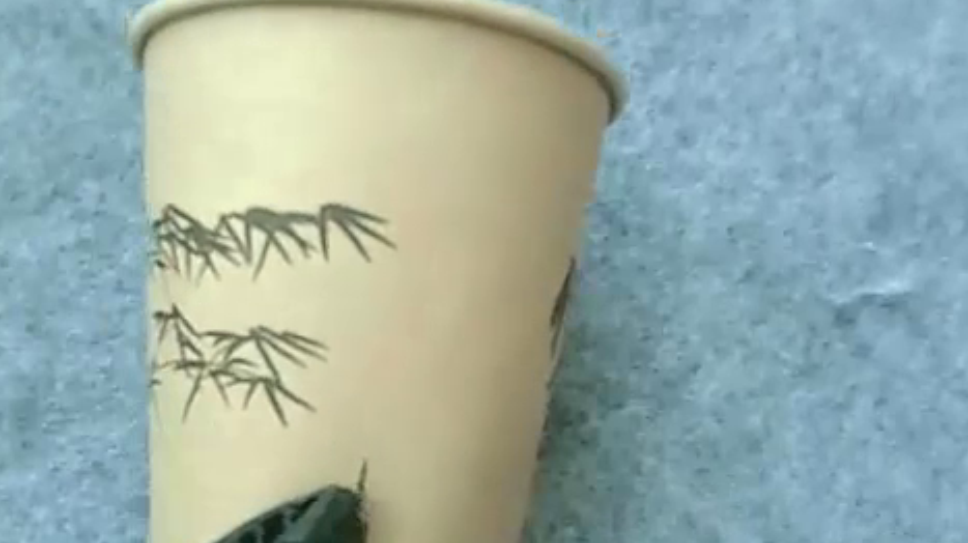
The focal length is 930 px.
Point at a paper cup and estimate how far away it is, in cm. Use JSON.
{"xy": [372, 148], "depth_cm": 11.3}
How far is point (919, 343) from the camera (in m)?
0.168
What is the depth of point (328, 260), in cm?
11.6
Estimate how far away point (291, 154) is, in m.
0.115
